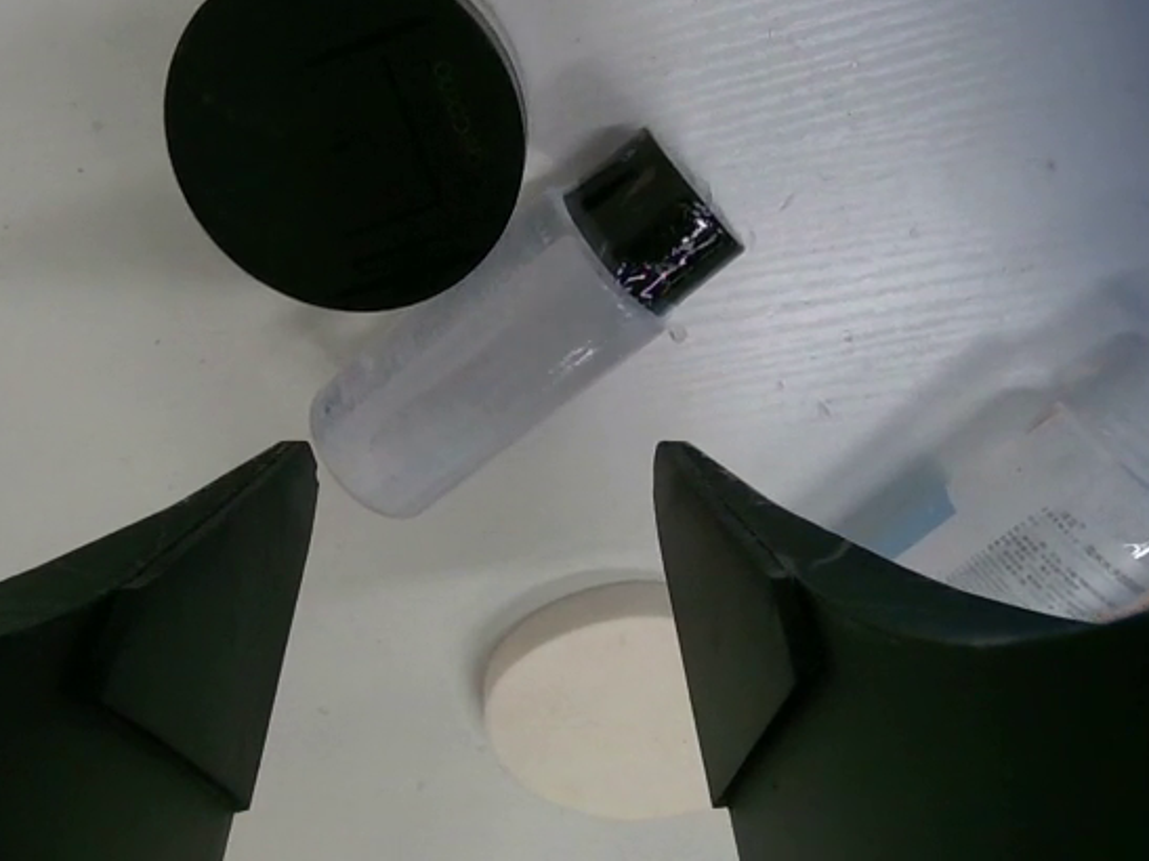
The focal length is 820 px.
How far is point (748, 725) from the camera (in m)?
0.091
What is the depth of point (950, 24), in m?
0.148
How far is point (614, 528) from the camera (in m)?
0.211
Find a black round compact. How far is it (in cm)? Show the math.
Position in the image: (347, 120)
Opposite edges: (166, 130), (524, 130)
Apparent span = 524 − 166 = 358 px
True span ≈ 6.1 cm
Depth = focal length × true span ÷ apparent span = 820 × 6.1 ÷ 358 = 14.0 cm
